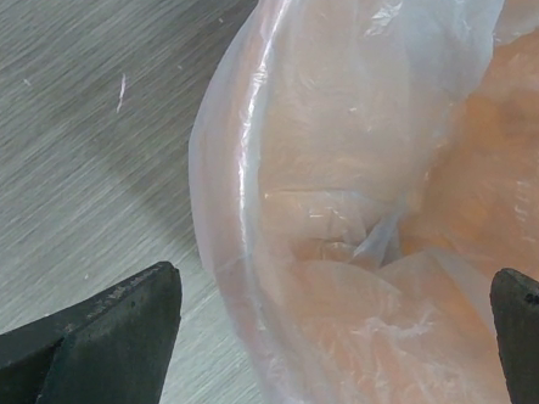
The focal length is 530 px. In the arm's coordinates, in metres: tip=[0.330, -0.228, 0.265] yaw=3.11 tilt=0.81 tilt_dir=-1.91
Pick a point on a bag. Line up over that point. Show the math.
Bag: pixel (470, 121)
Going straight down, the gripper lands at: (236, 196)
Offset right in the picture ≈ 0.159 m
Offset up in the picture ≈ 0.053 m
Picture right, in the arm's axes = (cos(yaw), sin(yaw)) = (cos(3.11), sin(3.11)) = (-1.000, 0.032)
Picture up, in the arm's axes = (-sin(yaw), cos(yaw)) = (-0.032, -1.000)
Move = offset right * picture right + offset up * picture up = 0.159 * (-1.000, 0.032) + 0.053 * (-0.032, -1.000) = (-0.161, -0.048) m
New position = tip + move = (0.330, -0.228) + (-0.161, -0.048) = (0.169, -0.276) m
Length of the move = sqrt((-0.161)^2 + (-0.048)^2) = 0.168 m
Already lined up (within 0.02 m)? 0.168 >= 0.02, so no
